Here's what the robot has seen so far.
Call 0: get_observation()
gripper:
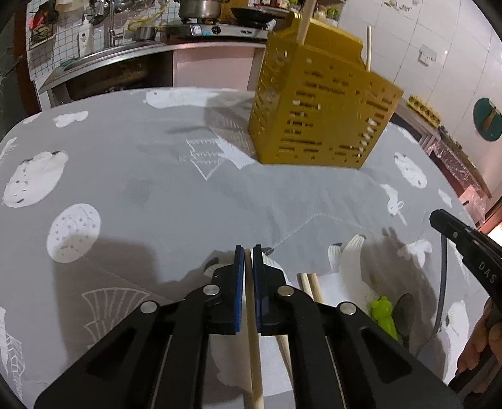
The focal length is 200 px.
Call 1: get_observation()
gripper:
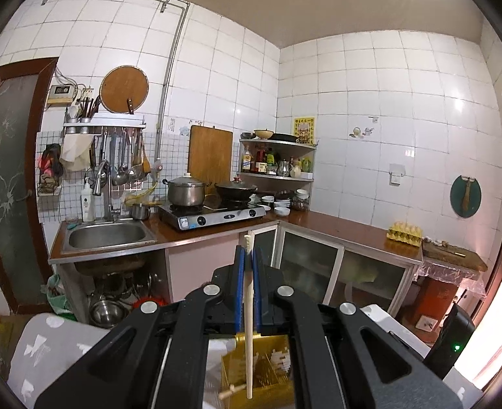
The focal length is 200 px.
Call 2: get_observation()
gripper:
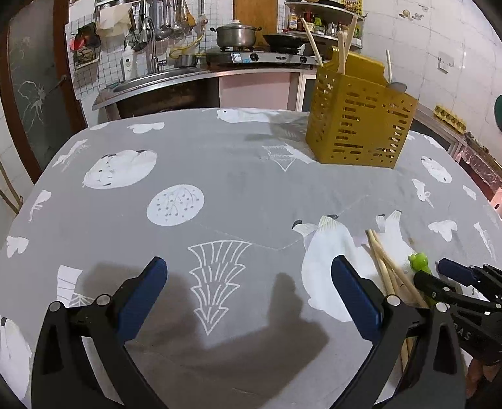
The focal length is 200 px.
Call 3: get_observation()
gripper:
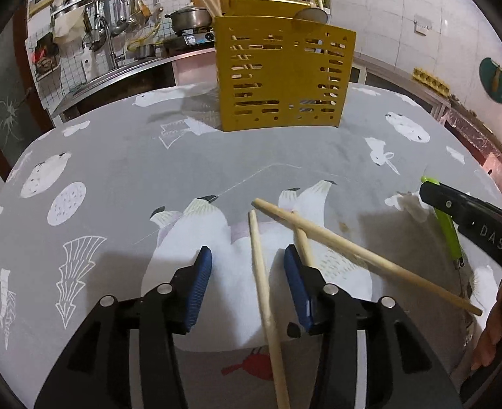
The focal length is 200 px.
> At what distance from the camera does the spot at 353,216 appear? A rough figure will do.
14 centimetres.
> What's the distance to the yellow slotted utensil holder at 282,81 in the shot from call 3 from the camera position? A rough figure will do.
18 centimetres.
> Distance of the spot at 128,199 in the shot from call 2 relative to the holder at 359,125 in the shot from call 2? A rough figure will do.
30 centimetres.
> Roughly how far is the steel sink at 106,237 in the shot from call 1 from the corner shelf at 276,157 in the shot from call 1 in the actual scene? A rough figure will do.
168 centimetres.
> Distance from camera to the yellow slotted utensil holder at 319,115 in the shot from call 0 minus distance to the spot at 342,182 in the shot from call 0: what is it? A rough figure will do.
-5 centimetres.
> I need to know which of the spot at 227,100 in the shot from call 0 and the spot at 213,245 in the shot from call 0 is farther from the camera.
The spot at 227,100 in the shot from call 0.
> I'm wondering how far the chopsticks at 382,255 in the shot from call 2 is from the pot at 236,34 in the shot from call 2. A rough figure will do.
128 centimetres.
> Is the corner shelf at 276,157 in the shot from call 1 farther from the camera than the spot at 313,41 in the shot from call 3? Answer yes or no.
Yes.
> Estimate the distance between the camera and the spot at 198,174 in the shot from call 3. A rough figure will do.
17 centimetres.
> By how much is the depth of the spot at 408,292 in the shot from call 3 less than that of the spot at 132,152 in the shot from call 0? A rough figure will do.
8 centimetres.
